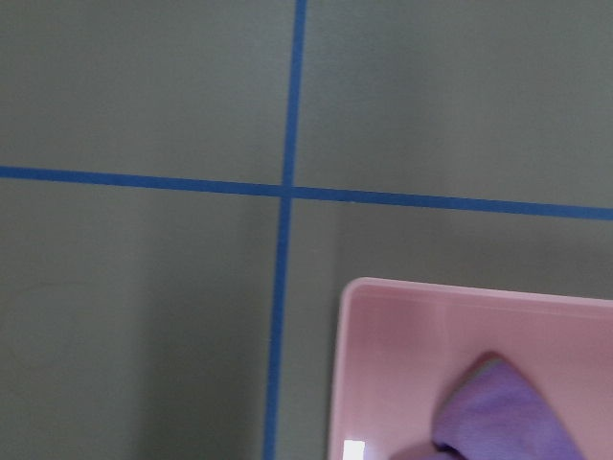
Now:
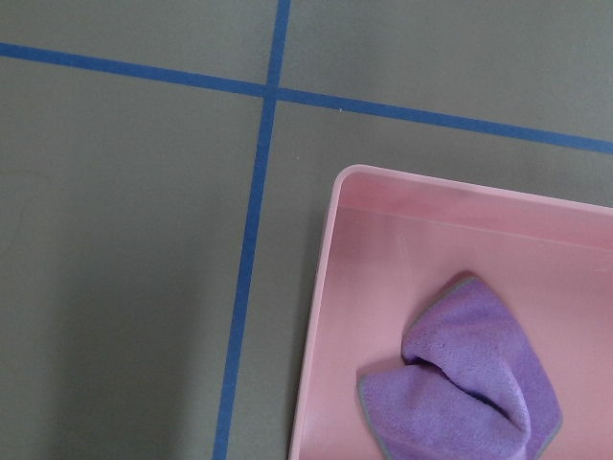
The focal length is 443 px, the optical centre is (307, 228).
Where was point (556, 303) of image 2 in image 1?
[588, 379]
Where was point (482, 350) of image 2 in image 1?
[507, 443]
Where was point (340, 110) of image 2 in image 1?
[353, 202]
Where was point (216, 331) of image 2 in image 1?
[249, 423]
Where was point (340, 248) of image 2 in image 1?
[362, 336]
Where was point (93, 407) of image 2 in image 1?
out of view
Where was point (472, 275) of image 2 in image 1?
[497, 356]
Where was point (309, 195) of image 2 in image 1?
[329, 286]
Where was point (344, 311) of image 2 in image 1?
[370, 399]
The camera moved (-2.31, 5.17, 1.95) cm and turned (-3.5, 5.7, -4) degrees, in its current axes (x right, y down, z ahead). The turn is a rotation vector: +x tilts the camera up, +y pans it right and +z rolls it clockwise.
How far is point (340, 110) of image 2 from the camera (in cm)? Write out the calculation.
Same point in image 1: (353, 202)
Lens distortion: small
With the camera's turn undone = (353, 202) rotated by (3.5, -5.7, 4) degrees = (312, 177)
Parallax in y = 177 - 110 = 67 px
Pixels from centre = 177 - 228 = -51 px
Depth = (focal length × move down - pixels from centre × move ahead) / parallax = (443 × 5.17 - (-51) × 1.95) / 67 = (2290.31 - (-99.45)) / 67 = 2389.76 / 67 = 35.7 cm
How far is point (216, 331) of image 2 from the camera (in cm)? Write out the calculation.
Same point in image 1: (249, 423)
Lens distortion: small
With the camera's turn undone = (249, 423) rotated by (3.5, -5.7, 4) degrees = (193, 389)
Parallax in y = 389 - 331 = 58 px
Pixels from centre = 389 - 228 = 161 px
Depth = (focal length × move down - pixels from centre × move ahead) / parallax = (443 × 5.17 - 161 × 1.95) / 58 = (2290.31 - 313.95) / 58 = 1976.36 / 58 = 34.1 cm
